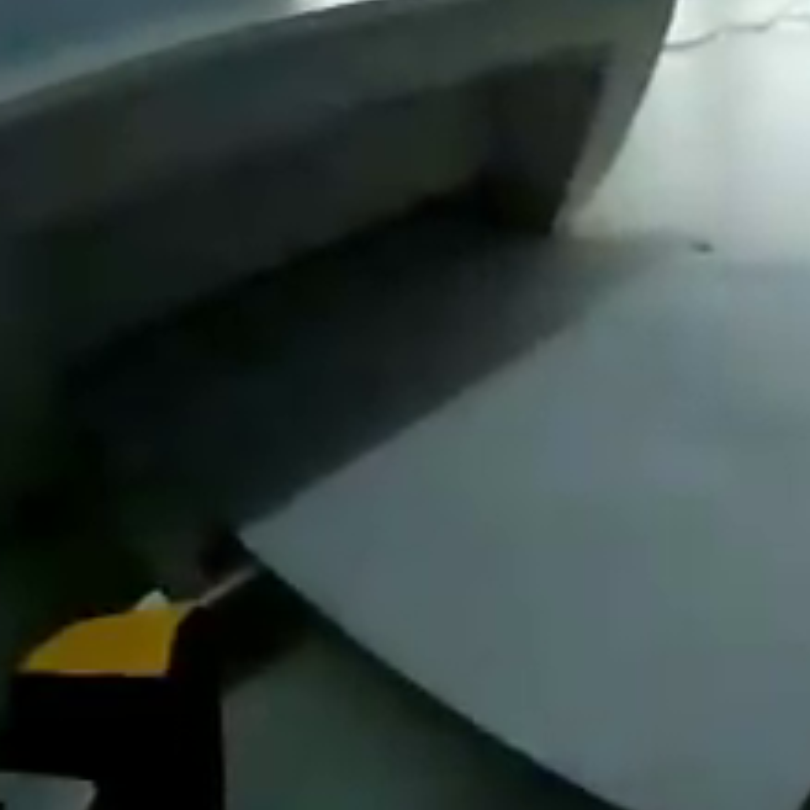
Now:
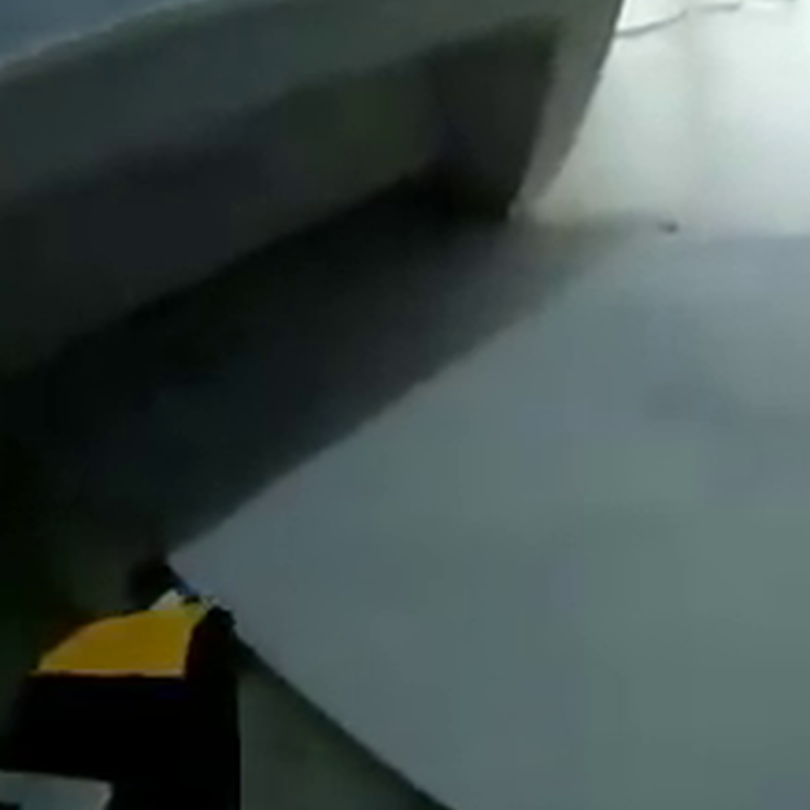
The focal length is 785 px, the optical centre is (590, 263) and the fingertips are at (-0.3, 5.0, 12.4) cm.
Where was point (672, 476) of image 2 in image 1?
[703, 478]
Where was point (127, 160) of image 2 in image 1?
[208, 168]
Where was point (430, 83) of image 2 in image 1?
[485, 101]
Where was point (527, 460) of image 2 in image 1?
[573, 458]
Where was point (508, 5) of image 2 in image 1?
[562, 30]
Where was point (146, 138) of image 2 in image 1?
[226, 148]
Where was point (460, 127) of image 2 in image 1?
[512, 145]
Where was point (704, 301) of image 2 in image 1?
[734, 321]
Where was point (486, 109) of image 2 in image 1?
[538, 128]
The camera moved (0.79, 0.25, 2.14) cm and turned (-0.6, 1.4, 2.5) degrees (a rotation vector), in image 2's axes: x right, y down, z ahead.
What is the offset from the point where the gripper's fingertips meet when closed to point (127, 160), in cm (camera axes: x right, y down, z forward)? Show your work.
Same point in image 1: (208, 168)
Lens distortion: too large to triangulate
Depth by eye ≈ 18.4 cm
Right of the camera ≈ -12.5 cm
Down from the camera ≈ -2.8 cm
Offset = (right, down, depth) - fingertips = (-12.5, -2.8, 18.4) - (-0.3, 5.0, 12.4) = (-12.2, -7.8, 6.0) cm
Would closing now pinch that exact spot? no
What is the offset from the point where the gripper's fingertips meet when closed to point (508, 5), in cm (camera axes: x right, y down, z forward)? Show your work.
Same point in image 1: (562, 30)
Lens distortion: too large to triangulate
Depth by eye ≈ 28.9 cm
Right of the camera ≈ -3.2 cm
Down from the camera ≈ -9.9 cm
Offset = (right, down, depth) - fingertips = (-3.2, -9.9, 28.9) - (-0.3, 5.0, 12.4) = (-2.9, -14.9, 16.5) cm
Would closing now pinch that exact spot? no
